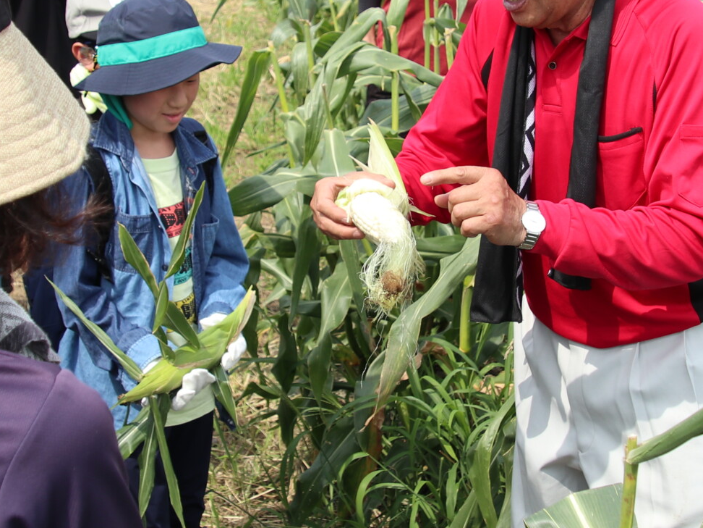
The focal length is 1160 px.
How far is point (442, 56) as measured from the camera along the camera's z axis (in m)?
3.24

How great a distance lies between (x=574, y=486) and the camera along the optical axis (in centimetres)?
210

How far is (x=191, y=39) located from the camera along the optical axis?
7.12 ft

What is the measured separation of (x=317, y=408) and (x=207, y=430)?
0.45 metres

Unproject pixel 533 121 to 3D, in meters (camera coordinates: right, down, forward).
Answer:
(0.31, -0.24, 1.94)

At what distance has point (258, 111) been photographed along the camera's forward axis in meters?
6.29

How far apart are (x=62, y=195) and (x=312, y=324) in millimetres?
1617

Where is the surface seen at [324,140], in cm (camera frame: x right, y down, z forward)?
(-6, -27, 251)

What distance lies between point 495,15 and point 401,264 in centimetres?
50

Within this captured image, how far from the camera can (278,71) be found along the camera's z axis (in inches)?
147

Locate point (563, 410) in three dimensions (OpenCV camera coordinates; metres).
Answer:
(0.37, 0.25, 2.04)

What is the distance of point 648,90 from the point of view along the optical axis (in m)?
1.75

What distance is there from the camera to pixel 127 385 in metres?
2.18

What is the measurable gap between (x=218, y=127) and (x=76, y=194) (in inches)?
158

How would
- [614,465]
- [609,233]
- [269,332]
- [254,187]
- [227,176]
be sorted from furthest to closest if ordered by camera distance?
[227,176]
[269,332]
[254,187]
[614,465]
[609,233]

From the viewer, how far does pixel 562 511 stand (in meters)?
1.35

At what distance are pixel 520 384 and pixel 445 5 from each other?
161 centimetres

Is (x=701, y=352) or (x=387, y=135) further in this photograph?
(x=387, y=135)

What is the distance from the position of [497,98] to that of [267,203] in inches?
23.7

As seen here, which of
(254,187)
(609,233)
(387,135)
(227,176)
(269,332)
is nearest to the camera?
(609,233)

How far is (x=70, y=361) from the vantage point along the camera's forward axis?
7.17 feet

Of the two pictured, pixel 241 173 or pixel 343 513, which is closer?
pixel 343 513

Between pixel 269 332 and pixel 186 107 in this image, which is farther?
pixel 269 332
